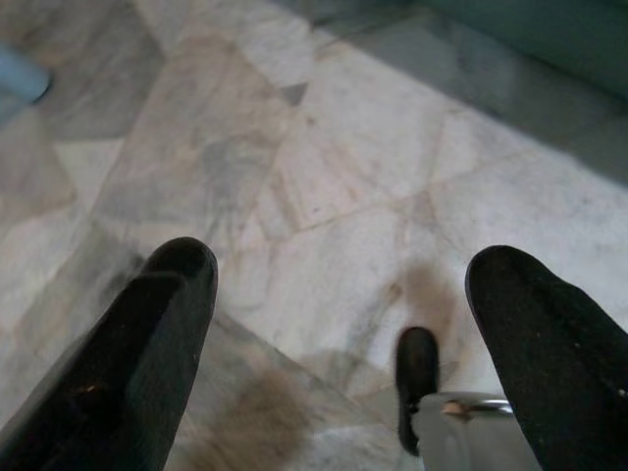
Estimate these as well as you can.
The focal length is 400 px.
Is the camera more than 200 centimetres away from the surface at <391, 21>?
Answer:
no
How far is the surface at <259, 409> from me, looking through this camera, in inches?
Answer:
It's about 26.8 inches away.
